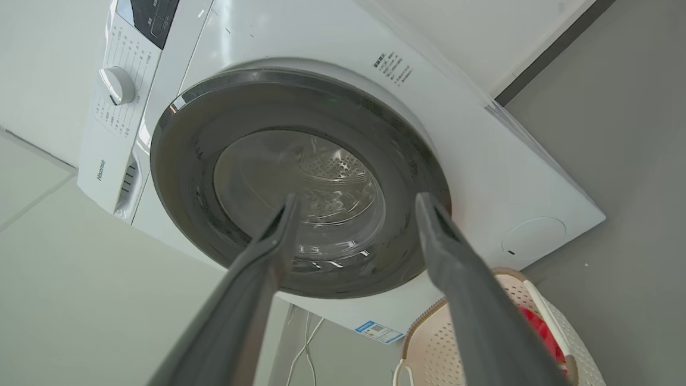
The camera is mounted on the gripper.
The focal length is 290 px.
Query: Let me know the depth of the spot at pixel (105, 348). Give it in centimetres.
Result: The depth of the spot at pixel (105, 348) is 103.9cm.
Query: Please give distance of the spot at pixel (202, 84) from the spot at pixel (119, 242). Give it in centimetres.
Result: The segment joining the spot at pixel (202, 84) and the spot at pixel (119, 242) has a length of 128.9cm.
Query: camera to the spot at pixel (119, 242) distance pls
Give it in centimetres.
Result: From where the picture was taken, the spot at pixel (119, 242) is about 131.2cm away.
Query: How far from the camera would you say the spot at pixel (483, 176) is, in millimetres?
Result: The z-distance from the camera to the spot at pixel (483, 176) is 471mm.
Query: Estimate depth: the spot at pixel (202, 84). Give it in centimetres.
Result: From the viewpoint of this photo, the spot at pixel (202, 84) is 36.5cm away.
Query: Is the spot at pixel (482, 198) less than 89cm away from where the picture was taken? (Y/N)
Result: Y
